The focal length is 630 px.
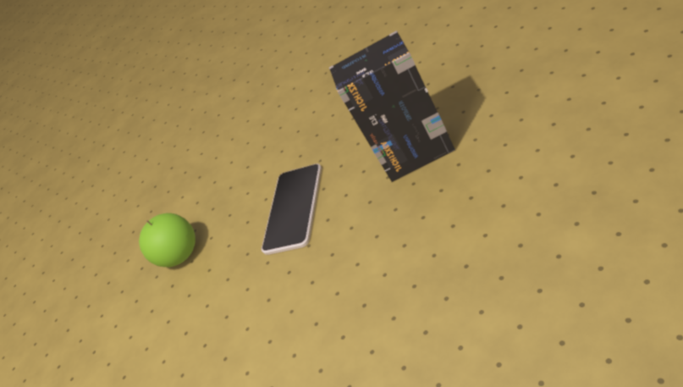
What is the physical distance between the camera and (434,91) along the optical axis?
3.095ft

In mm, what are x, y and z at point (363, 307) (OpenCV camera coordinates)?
(26, 133, 739)

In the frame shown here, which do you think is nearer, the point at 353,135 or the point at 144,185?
the point at 353,135

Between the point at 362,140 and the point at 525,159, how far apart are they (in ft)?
0.85

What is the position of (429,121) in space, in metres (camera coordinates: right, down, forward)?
(0.111, -0.091, 0.802)

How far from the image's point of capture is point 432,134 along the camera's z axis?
32.12 inches

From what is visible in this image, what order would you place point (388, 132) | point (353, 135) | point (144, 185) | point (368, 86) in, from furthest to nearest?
1. point (144, 185)
2. point (353, 135)
3. point (388, 132)
4. point (368, 86)

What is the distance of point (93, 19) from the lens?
1.90 metres

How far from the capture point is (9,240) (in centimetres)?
123.3

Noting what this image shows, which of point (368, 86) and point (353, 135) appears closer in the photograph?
point (368, 86)

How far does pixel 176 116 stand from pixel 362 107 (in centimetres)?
60.6

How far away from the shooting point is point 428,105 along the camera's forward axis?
2.577ft

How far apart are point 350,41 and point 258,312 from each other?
0.56 m

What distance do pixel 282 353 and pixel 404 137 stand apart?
1.008 ft

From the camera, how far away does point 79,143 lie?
4.528 feet

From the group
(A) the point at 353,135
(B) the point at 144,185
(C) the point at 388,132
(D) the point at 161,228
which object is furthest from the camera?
(B) the point at 144,185

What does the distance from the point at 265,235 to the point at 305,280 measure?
112 millimetres

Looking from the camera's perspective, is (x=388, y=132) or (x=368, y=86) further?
(x=388, y=132)

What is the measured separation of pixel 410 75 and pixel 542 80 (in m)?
0.22

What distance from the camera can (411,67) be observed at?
0.75 meters

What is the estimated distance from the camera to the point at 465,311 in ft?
2.22

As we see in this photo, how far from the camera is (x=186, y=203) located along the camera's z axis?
1.04 metres

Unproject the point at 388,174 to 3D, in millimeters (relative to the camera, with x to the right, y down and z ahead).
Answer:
(62, -26, 844)
